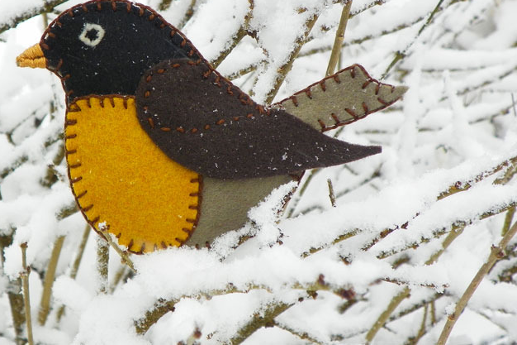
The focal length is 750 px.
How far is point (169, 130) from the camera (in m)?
0.244
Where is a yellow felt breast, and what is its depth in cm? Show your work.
Location: (128, 177)
Endpoints: (73, 103), (177, 245)
Size in the image = √((177 - 73)² + (245 - 103)²) = 176 px
True size ≈ 5.8 cm
Depth = focal length · true size / size in the image = 750 · 5.8 / 176 = 24.7 cm
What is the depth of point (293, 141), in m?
0.245
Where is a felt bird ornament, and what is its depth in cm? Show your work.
Location: (182, 128)
Endpoints: (16, 62), (377, 151)
Size in the image = √((377 - 16)² + (151 - 62)²) = 372 px
True size ≈ 12.2 cm
Depth = focal length · true size / size in the image = 750 · 12.2 / 372 = 24.6 cm
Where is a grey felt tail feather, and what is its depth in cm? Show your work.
Location: (341, 99)
Endpoints: (273, 106), (405, 88)
Size in the image = √((405 - 273)² + (106 - 88)²) = 133 px
True size ≈ 4.4 cm
Depth = focal length · true size / size in the image = 750 · 4.4 / 133 = 24.8 cm
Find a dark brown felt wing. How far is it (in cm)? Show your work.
Location: (230, 126)
Endpoints: (135, 93), (375, 153)
Size in the image = √((375 - 135)² + (153 - 93)²) = 247 px
True size ≈ 8.0 cm
Depth = focal length · true size / size in the image = 750 · 8.0 / 247 = 24.3 cm
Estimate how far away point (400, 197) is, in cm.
24.4
